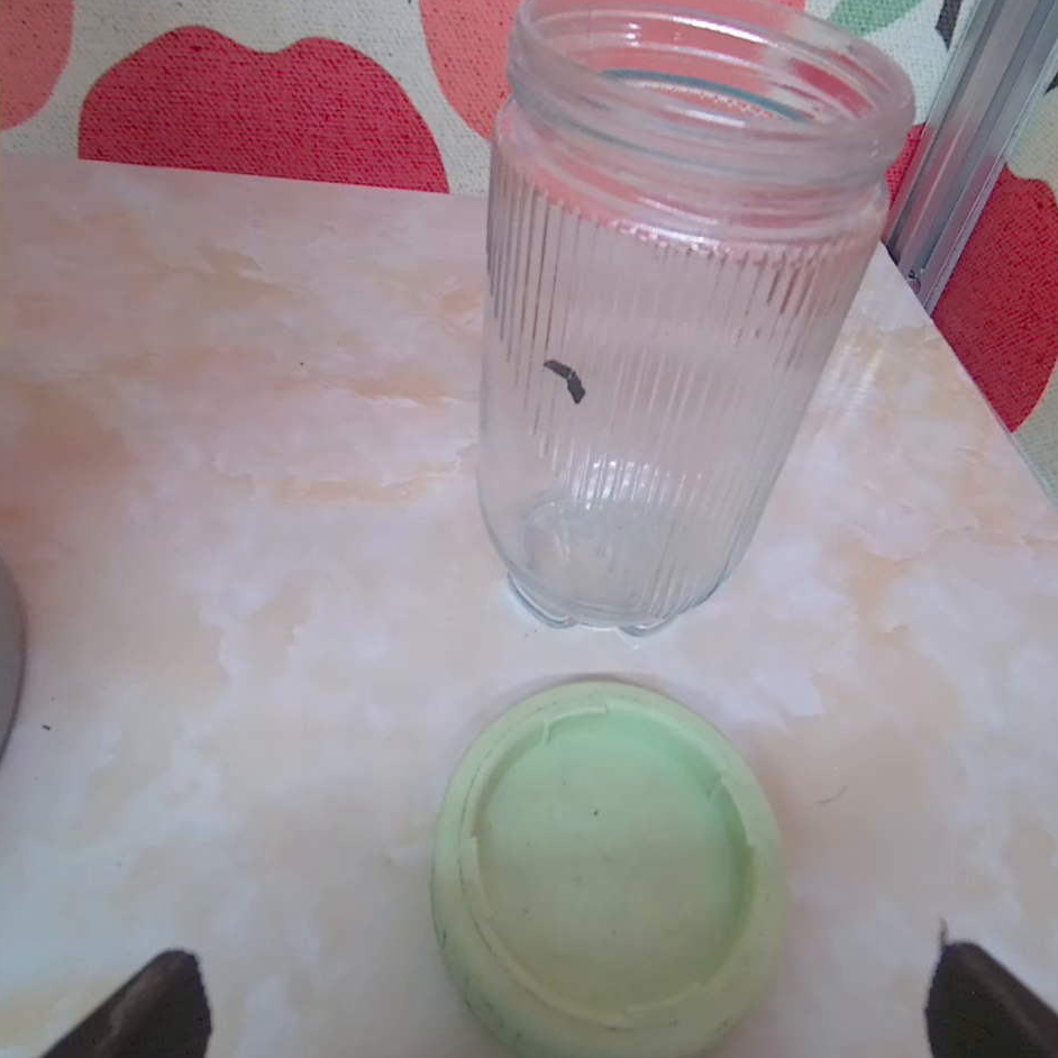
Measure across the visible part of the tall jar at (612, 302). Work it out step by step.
Physical size ≈ 7.4 cm
Endpoints: (490, 282), (834, 339)
Size in pixels = sqrt((834 - 490)^2 + (339 - 282)^2) = 349 px
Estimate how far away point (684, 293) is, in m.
0.137
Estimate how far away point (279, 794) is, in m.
0.182
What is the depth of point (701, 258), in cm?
13.2
